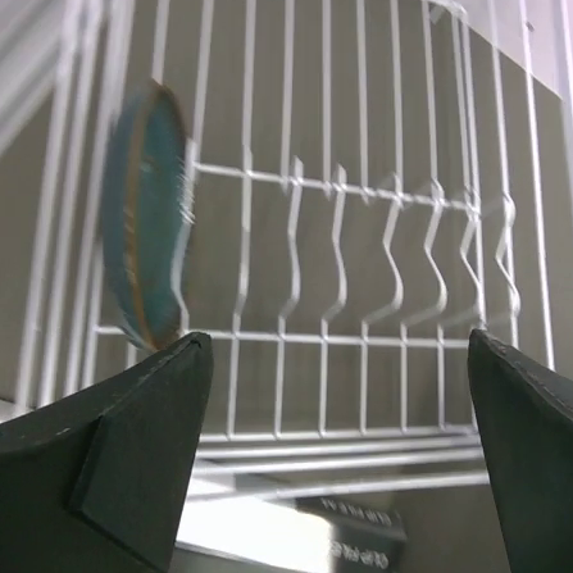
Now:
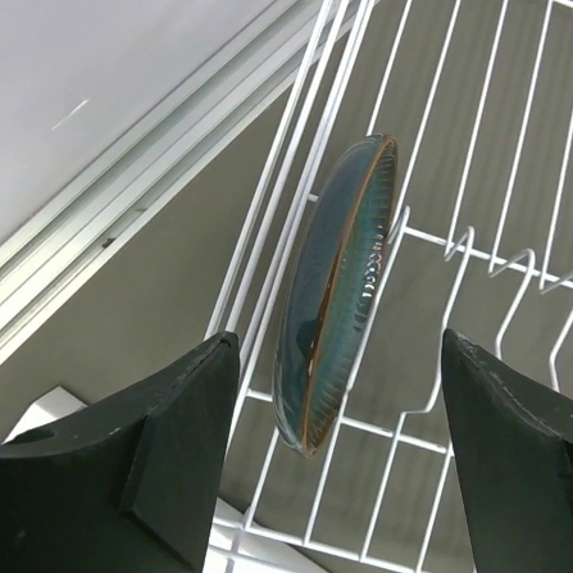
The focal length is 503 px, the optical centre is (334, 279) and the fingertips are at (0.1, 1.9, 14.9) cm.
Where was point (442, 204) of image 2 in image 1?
[232, 138]
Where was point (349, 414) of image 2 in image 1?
[198, 326]
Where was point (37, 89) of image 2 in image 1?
out of view
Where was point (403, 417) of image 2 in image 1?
[239, 318]
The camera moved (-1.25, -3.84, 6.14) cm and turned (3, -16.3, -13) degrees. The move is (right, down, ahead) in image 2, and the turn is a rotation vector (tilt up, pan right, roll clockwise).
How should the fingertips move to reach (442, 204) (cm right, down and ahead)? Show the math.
In image 1: (232, 138)
Lens distortion: small
Without the rotation = (232, 138) rotated by (-3, 16.3, 13) degrees = (406, 164)
Shift in y = 164 - 204 = -40 px
Pixels from centre = 164 - 279 = -115 px
Depth = (focal length * move down - pixels from centre * move ahead) / shift = (503 * (-3.84) - (-115) * 6.14) / (-40) = (-1931.52 - (-706.1)) / (-40) = -1225.42 / (-40) = 30.6 cm
Right of the camera = (x - centre x) * depth / focal length = (442 - 334) * 30.6 / 503 = 6.6 cm
Down from the camera = (y - centre y) * depth / focal length = (204 - 279) * 30.6 / 503 = -4.6 cm
Offset = (right, down, depth) - fingertips = (6.6, -4.6, 30.6) - (0.1, 1.9, 14.9) = (6.5, -6.5, 15.7) cm
Is that point where the fingertips would close? no
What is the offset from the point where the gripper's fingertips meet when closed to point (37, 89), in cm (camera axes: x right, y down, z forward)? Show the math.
In image 1: out of view, so can't triangulate
Depth by eye: about 24.7 cm
Right of the camera: about -14.8 cm
Down from the camera: about -9.5 cm
Offset = (right, down, depth) - fingertips = (-14.8, -9.5, 24.7) - (0.1, 1.9, 14.9) = (-14.9, -11.4, 9.8) cm
Is that point where the fingertips would close? no
